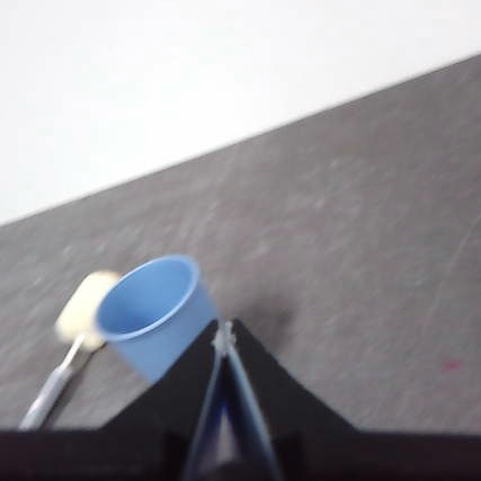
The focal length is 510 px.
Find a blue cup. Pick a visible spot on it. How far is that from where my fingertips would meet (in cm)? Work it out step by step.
Where the fingertips would meet: pixel (224, 332), depth ≈ 13.4 cm
Blue cup: pixel (172, 317), depth ≈ 31.9 cm
Ahead = object depth - fingertip depth = 31.9 - 13.4 = 18.5 cm
Right of the fingertips ≈ -3.3 cm
Down from the fingertips ≈ 2.6 cm
Distance = √(ahead² + right² + down²) = √(18.5² + (-3.3)² + 2.6²) = 19.0 cm
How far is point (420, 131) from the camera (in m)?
0.58
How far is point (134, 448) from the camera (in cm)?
5.5
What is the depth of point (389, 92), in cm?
70.9
